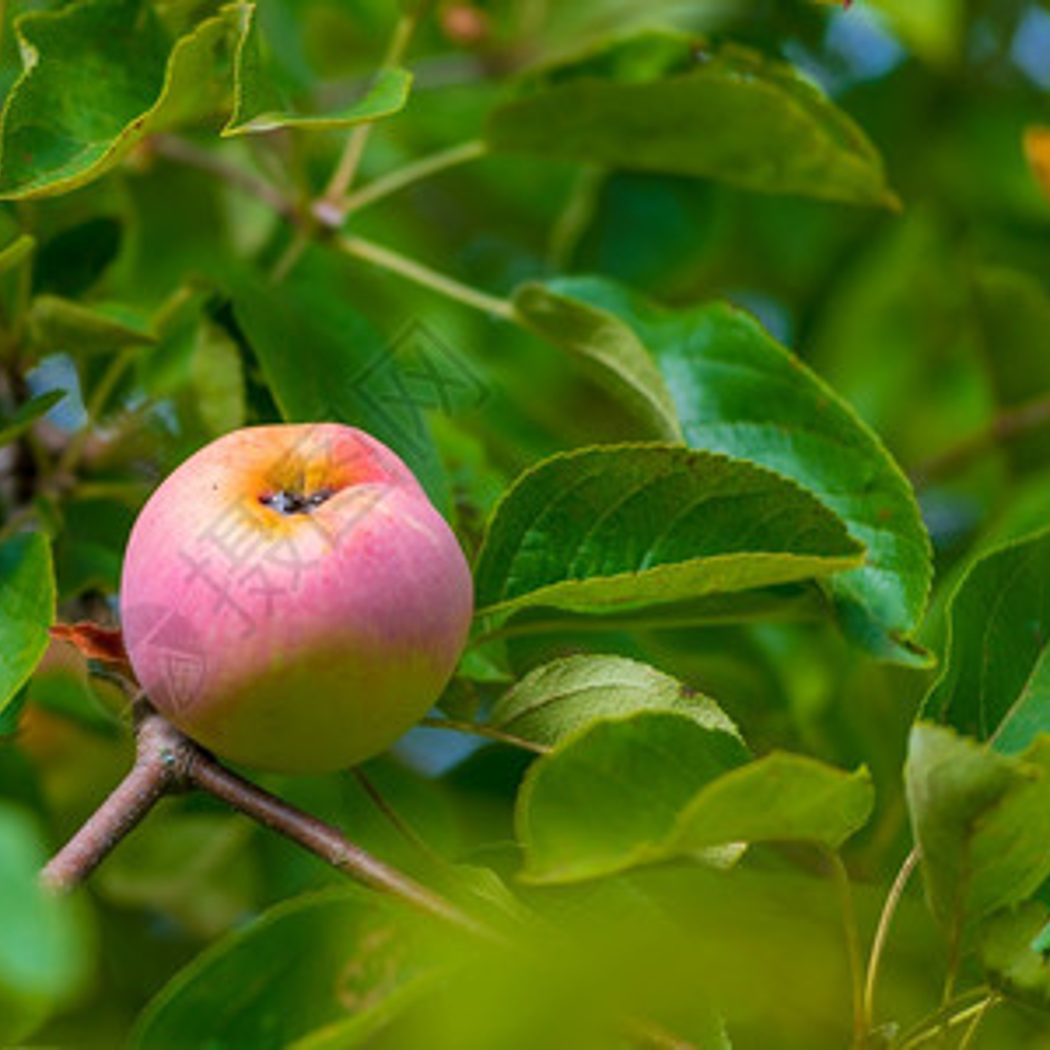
Let me know the depth of the green leaf at (694, 120). Give it in cm. A rough figure will do. Answer: ~68 centimetres
Which of these two is further from the camera: the spot at (740, 792), the spot at (953, 211)? Answer: The spot at (953, 211)
the depth at the apple at (295, 596)? Give it in cm. A rough figure will do. Answer: ~54 centimetres
Which of the two, the spot at (89, 460) or the spot at (390, 635), is further from the camera? Answer: The spot at (89, 460)
Roughly how far is the green leaf at (694, 120) from the apple at (295, 596) in the actual scene? Give it in cm. A rough figure will do. Answer: ~19 centimetres
